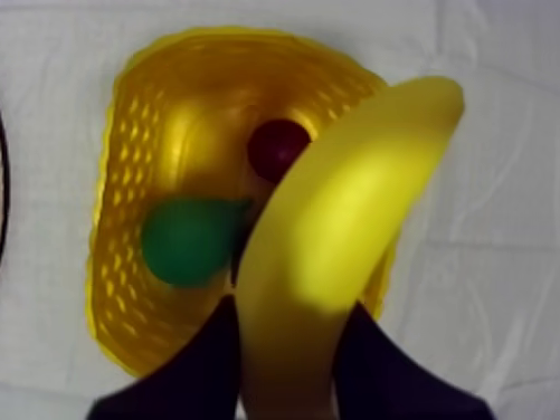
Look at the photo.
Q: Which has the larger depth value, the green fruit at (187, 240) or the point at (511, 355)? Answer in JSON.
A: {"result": "point at (511, 355)"}
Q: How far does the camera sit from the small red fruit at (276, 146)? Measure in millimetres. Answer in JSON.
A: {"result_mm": 293}
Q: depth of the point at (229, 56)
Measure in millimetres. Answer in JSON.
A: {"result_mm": 244}
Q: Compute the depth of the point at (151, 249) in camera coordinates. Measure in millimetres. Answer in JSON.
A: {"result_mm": 275}
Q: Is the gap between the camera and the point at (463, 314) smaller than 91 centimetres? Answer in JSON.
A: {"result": true}
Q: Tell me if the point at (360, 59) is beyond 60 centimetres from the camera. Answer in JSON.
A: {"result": false}
